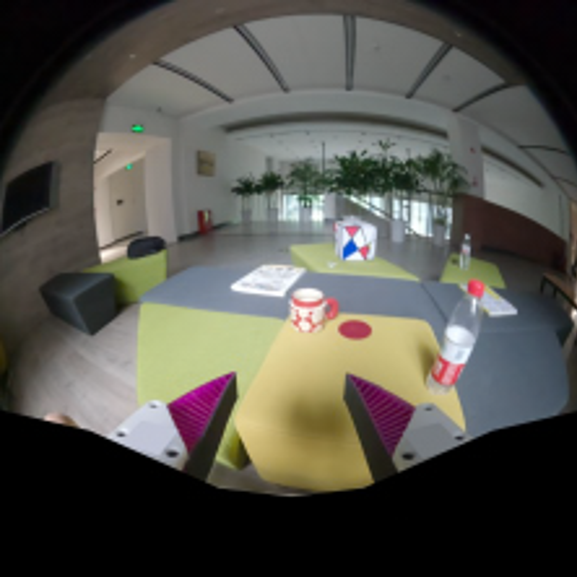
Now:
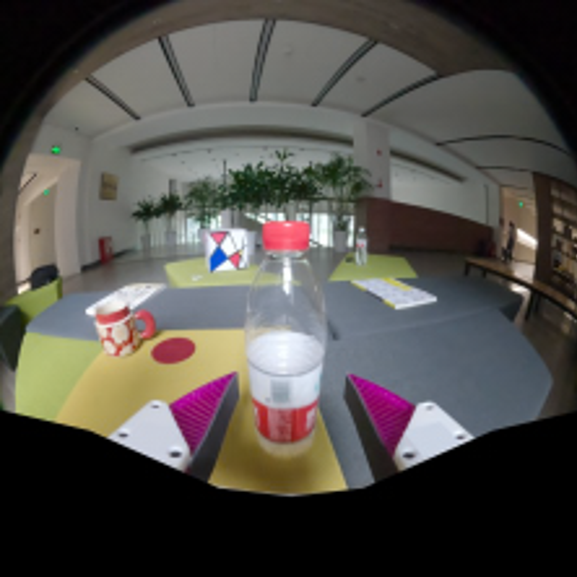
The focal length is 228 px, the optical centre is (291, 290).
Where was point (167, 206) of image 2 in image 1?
[269, 184]
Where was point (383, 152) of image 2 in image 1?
[475, 149]
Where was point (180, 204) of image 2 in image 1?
[282, 182]
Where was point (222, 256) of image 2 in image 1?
[353, 247]
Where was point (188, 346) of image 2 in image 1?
[365, 328]
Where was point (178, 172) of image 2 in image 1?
[275, 152]
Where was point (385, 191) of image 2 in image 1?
[480, 189]
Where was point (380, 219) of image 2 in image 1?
[475, 217]
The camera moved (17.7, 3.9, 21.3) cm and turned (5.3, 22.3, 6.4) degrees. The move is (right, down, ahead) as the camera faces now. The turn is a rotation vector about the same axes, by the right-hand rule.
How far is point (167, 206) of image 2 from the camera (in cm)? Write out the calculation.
Match in image 1: (269, 184)
Lens distortion: too large to triangulate
Estimated depth: about 516.2 cm
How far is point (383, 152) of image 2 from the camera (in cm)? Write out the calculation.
Match in image 1: (475, 149)
Lens distortion: too large to triangulate
Estimated depth: about 398.0 cm
